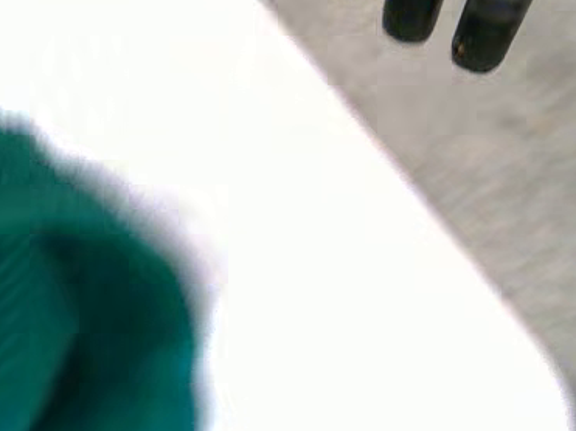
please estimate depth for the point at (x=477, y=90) 559 mm
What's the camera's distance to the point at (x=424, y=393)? 386 mm
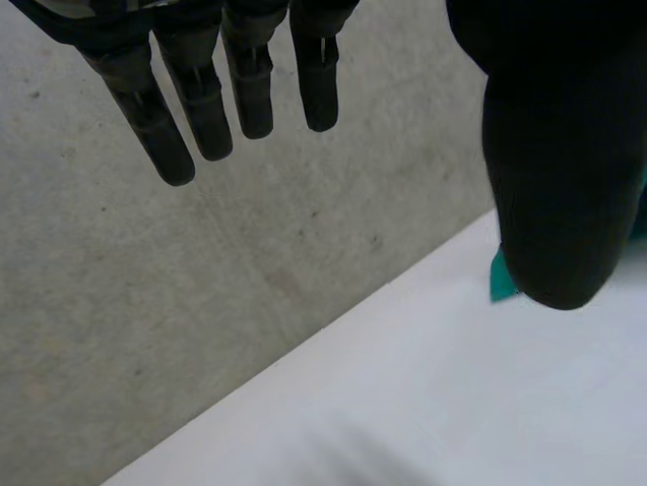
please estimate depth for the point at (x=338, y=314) 661 mm
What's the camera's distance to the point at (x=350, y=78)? 704 mm
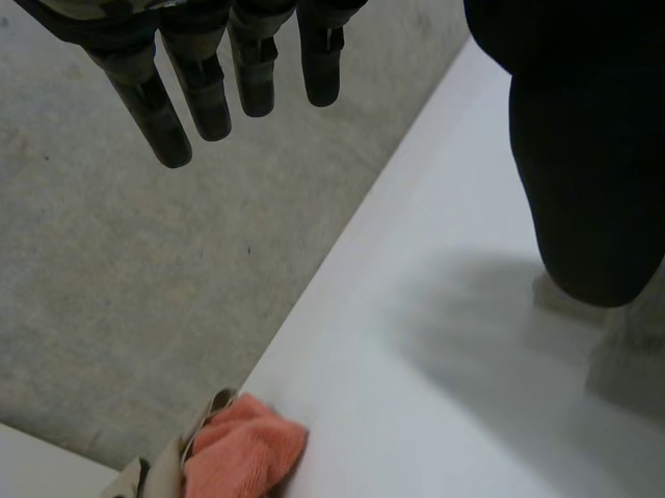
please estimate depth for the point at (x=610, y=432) 139 mm
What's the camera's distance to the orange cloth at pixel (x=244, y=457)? 289 mm
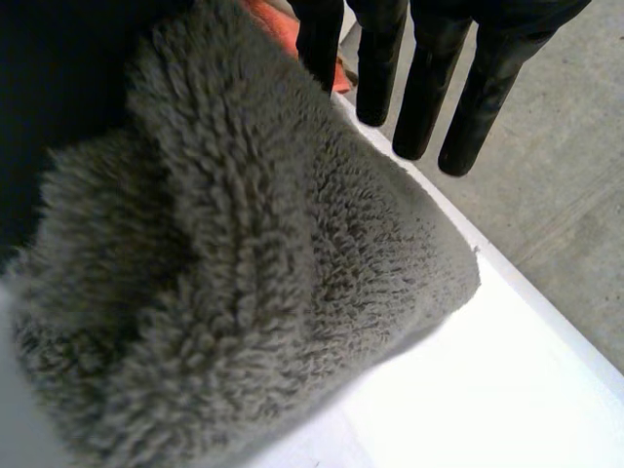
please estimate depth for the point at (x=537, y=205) 574 mm
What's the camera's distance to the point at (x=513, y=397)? 215 mm
